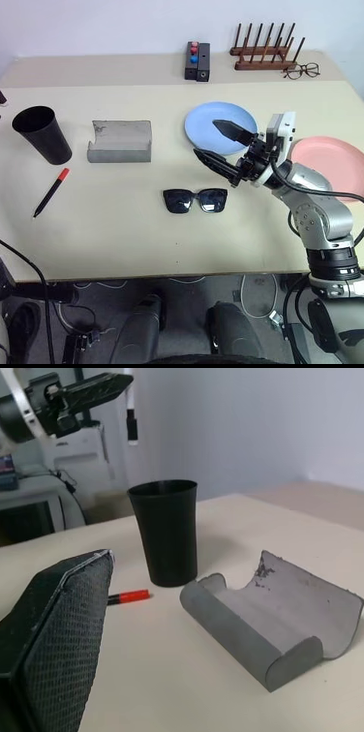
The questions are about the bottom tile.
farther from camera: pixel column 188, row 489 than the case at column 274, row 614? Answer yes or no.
Yes
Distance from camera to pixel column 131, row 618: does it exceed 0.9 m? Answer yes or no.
No
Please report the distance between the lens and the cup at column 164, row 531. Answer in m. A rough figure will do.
0.42
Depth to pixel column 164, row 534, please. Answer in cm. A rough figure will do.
43
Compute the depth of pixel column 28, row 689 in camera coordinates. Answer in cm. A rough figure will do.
6
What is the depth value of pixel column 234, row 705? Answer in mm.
278
